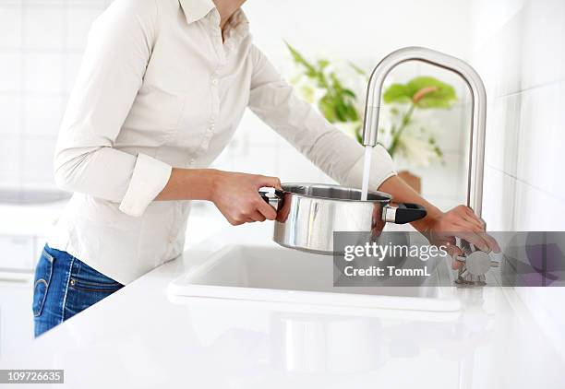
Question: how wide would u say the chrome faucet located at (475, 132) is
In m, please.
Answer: 0.20 metres

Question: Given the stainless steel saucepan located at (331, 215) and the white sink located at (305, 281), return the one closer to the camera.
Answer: the stainless steel saucepan

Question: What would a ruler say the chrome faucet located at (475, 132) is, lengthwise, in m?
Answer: 0.40 metres

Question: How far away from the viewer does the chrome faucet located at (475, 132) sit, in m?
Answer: 1.70 metres

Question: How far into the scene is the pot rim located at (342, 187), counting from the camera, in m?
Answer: 1.81 metres

